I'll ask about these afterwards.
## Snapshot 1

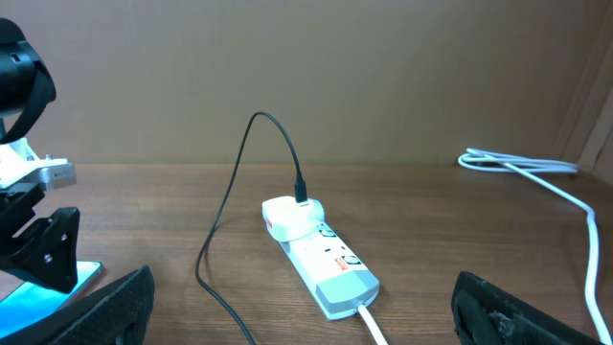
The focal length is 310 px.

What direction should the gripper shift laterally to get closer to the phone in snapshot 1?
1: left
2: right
1
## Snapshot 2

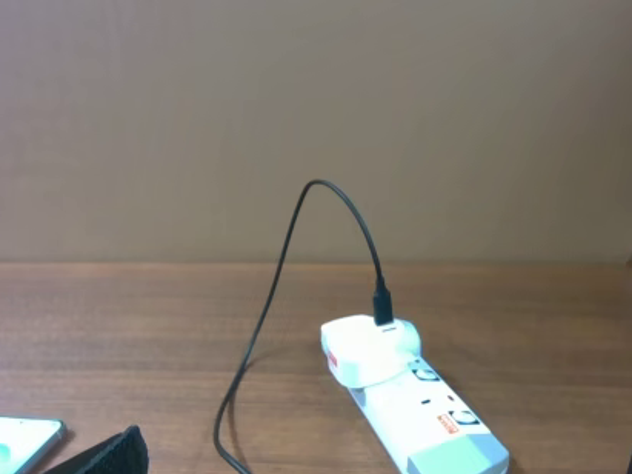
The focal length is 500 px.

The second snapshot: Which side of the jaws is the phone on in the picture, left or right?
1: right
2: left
2
